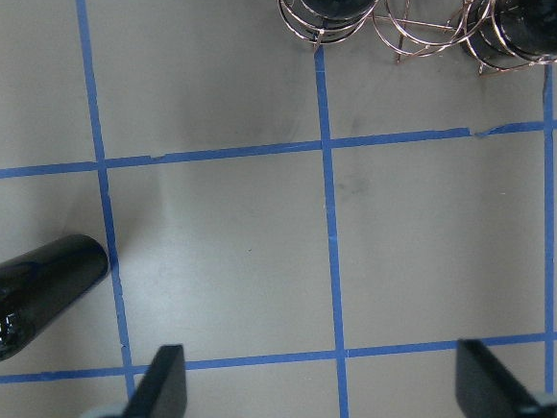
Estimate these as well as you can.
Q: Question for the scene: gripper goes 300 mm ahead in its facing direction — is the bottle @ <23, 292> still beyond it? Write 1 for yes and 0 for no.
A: 0
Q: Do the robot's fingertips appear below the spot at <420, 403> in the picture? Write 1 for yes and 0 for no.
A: 0
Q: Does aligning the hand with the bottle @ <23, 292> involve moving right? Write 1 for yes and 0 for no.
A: 0
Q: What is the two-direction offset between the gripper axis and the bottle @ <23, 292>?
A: 219 mm left and 42 mm down
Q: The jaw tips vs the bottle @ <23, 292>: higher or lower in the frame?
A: lower
